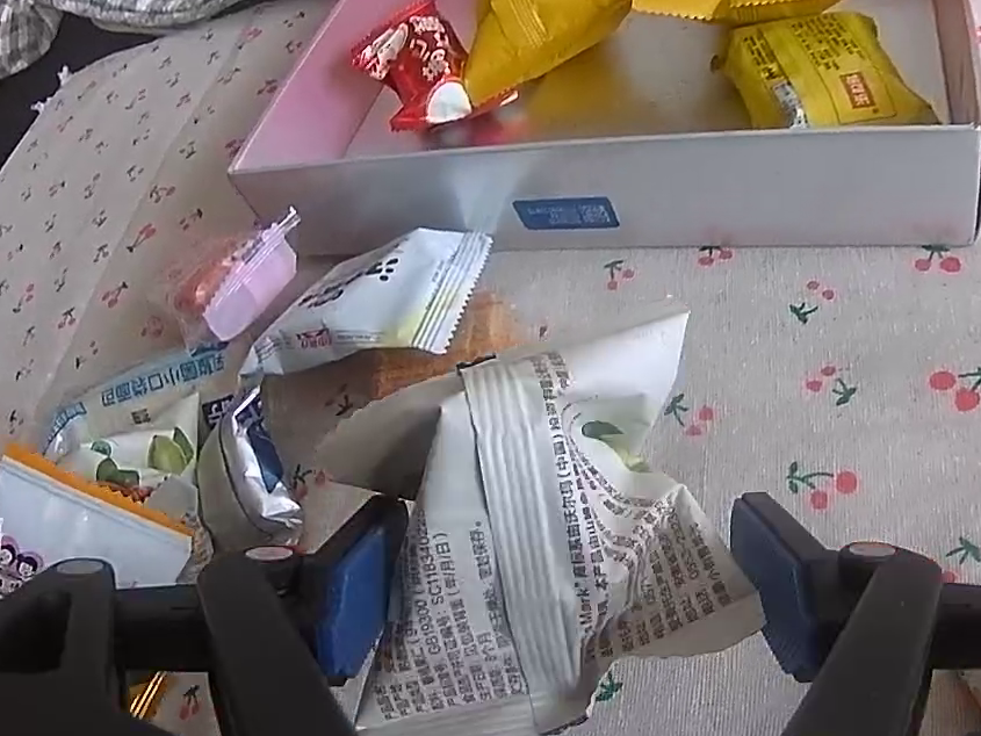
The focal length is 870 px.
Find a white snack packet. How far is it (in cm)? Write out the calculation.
Pixel: (553, 558)
Edges: (481, 363), (572, 721)
Size in the image = √((572 - 481)² + (721 - 363)²) = 369 px
Actual size ≈ 5.4 cm
Depth = focal length × actual size / size in the image = 870 × 5.4 / 369 = 12.7 cm
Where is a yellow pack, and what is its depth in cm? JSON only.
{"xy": [810, 71], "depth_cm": 25.7}
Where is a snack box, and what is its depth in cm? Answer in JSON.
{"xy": [630, 144], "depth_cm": 23.7}
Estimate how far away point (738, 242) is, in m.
0.258
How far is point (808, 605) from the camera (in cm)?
9.5
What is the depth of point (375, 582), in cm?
11.2
